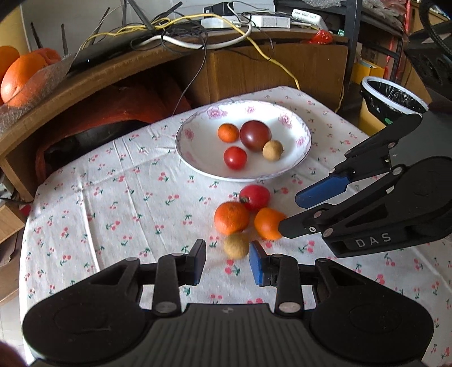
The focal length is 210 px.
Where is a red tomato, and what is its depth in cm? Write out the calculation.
Position in the image: (234, 155)
Edge pixels: (226, 149), (243, 166)
Apparent size = sqrt((243 - 226)**2 + (166 - 149)**2) = 24 px
True size ~ 2.9 cm
Distance = focal length * true size / apparent size = 210 * 2.9 / 24 = 25.4 cm
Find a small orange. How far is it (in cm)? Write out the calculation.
Position in the image: (231, 218)
Edge pixels: (214, 223), (248, 211)
Apparent size = sqrt((248 - 214)**2 + (223 - 211)**2) = 36 px
True size ~ 3.4 cm
Distance = focal length * true size / apparent size = 210 * 3.4 / 36 = 19.8 cm
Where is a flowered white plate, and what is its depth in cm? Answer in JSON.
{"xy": [200, 148], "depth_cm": 28.6}
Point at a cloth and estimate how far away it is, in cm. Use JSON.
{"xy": [127, 199], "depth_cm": 24.5}
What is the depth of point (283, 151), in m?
0.254
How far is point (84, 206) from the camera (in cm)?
23.7
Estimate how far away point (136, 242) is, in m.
0.205
